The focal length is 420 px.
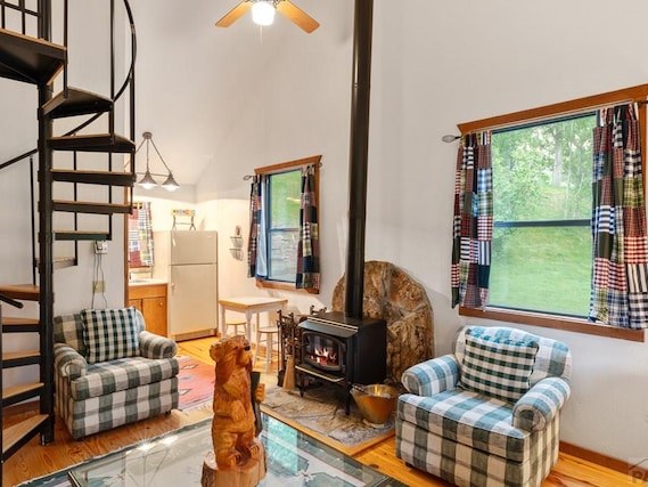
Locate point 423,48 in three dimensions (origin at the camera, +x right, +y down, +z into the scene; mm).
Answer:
(837, -1651, 3606)

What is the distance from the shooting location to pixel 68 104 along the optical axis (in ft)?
8.41

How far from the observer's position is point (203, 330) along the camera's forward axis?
576 cm

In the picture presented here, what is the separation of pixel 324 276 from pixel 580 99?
2.74m

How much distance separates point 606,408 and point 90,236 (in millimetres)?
3630

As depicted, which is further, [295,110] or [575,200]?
[295,110]

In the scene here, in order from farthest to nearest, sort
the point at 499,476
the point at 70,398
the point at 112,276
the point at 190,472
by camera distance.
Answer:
the point at 112,276 > the point at 70,398 > the point at 499,476 > the point at 190,472

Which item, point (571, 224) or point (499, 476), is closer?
point (499, 476)

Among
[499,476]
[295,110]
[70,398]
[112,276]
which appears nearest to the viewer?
[499,476]

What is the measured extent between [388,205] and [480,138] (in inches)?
38.9

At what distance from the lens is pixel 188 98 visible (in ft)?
16.8

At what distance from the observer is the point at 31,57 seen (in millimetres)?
2277

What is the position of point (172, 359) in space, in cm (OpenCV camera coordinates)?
(-119, 91, 326)

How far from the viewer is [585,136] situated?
9.35ft

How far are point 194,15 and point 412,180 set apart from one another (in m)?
2.76

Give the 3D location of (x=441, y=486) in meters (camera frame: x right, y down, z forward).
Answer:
(0.67, 1.40, 2.46)

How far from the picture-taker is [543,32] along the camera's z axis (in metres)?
2.95

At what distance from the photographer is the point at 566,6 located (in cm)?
285

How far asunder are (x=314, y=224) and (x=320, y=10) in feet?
7.12

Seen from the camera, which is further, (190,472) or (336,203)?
(336,203)

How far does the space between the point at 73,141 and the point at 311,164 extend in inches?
95.8

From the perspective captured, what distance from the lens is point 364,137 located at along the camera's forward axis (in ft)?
11.8

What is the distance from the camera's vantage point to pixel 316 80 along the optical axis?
4.52m
